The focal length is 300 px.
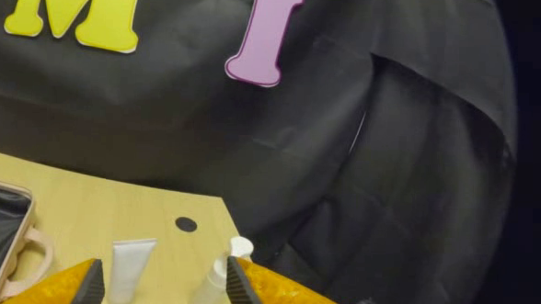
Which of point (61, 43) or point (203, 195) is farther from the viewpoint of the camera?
point (203, 195)

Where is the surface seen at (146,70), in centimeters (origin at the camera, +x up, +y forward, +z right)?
(21.4, 61.3, -26.6)

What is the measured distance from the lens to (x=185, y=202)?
30.43 inches

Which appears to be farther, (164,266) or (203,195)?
(203,195)

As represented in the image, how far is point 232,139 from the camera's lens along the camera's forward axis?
798mm

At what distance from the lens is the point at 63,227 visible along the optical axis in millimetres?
464

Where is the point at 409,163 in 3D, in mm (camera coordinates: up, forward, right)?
(-35, 889, 454)

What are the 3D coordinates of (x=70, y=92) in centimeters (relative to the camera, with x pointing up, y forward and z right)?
(16.5, 56.9, -44.7)

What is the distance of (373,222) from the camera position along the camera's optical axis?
3.130 ft

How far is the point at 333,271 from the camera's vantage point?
1020 mm

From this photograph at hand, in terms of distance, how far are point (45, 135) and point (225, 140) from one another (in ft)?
1.553

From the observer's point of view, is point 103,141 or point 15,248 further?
point 103,141

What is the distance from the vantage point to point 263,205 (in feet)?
3.171

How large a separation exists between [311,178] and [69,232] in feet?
2.487

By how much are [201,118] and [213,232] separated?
1.055 feet

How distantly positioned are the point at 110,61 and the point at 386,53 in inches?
32.69

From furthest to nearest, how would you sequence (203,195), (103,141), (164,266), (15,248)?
(203,195) → (103,141) → (164,266) → (15,248)

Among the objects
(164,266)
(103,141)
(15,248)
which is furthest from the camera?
(103,141)

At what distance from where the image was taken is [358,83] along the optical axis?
3.083 feet

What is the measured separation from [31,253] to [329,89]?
0.889 metres

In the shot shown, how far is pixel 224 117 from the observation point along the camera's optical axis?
0.757m

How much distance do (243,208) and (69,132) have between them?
0.577 metres

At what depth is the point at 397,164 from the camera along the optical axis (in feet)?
3.023
